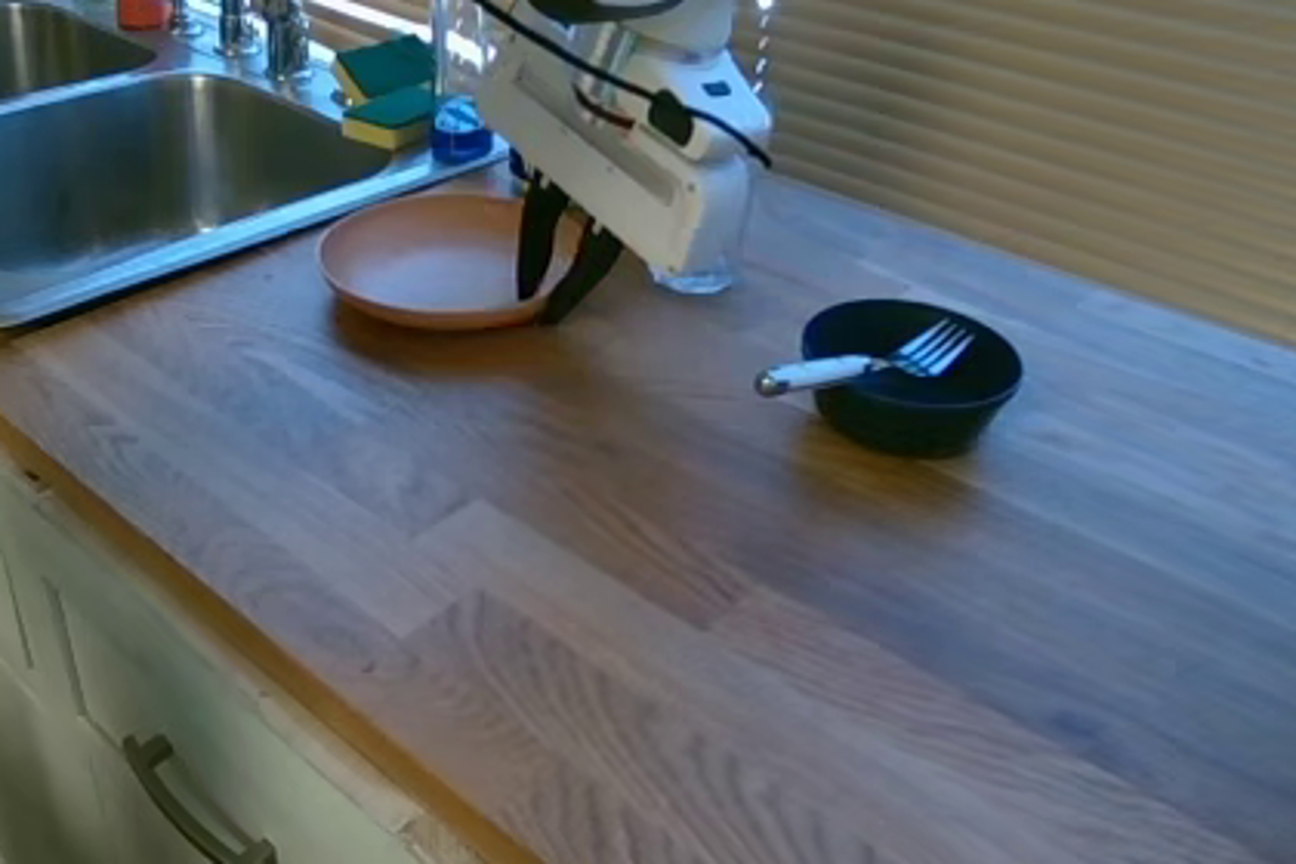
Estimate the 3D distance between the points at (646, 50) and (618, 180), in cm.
8.5
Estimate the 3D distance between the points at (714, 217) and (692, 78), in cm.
7.6
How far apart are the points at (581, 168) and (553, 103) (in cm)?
4.5
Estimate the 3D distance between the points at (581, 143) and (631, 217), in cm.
5.7
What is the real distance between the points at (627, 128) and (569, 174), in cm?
5.8
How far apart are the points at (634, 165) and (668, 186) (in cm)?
2.8
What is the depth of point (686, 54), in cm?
65.7
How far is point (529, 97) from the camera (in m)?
0.755
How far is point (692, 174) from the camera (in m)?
0.662
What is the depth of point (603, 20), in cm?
59.6
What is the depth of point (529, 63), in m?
0.751
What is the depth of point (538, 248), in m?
0.796
